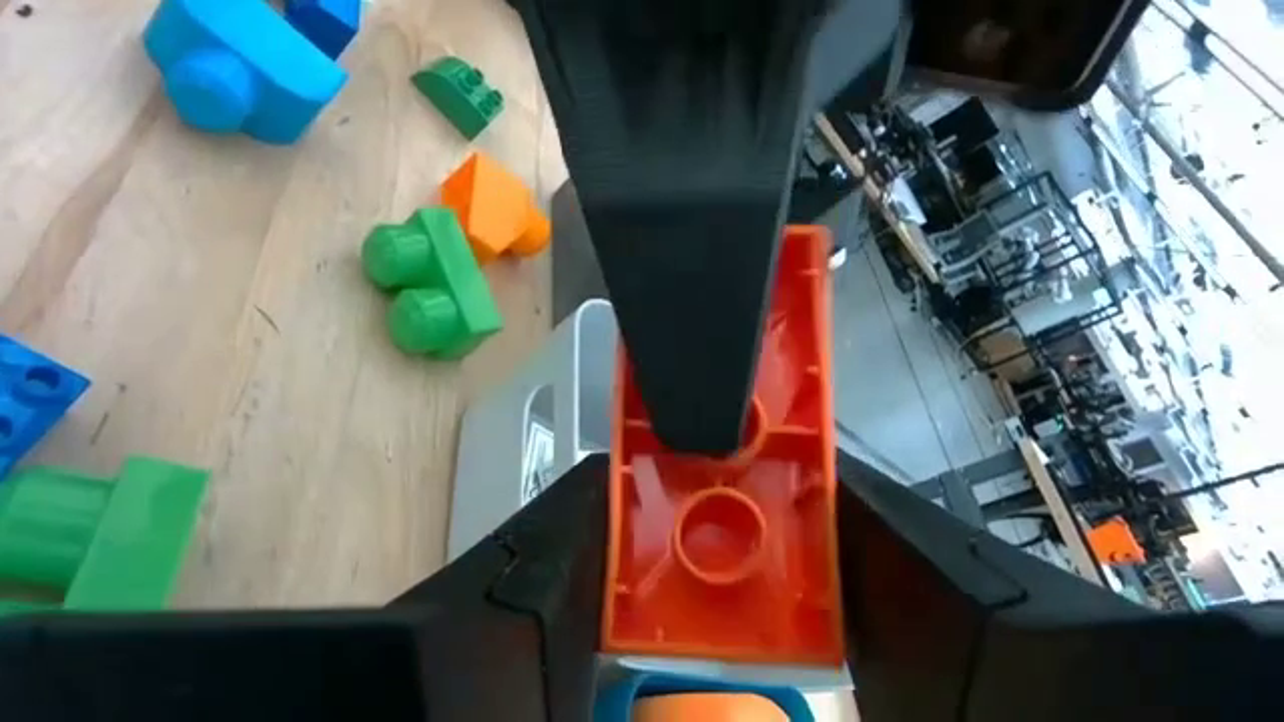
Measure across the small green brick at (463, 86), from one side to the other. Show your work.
True size: about 3.3 cm
Opposite edges: (439, 110), (478, 72)
Apparent size = sqrt((478 - 439)^2 + (110 - 72)^2) = 54 px
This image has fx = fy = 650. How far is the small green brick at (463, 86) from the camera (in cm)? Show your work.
Distance = focal length * true size / apparent size = 650 * 3.3 / 54 = 39.7 cm
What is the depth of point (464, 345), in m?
0.287
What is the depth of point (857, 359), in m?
3.730
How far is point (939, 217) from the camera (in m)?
4.793
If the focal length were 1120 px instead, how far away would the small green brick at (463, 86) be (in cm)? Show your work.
Distance = focal length * true size / apparent size = 1120 * 3.3 / 54 = 68.4 cm
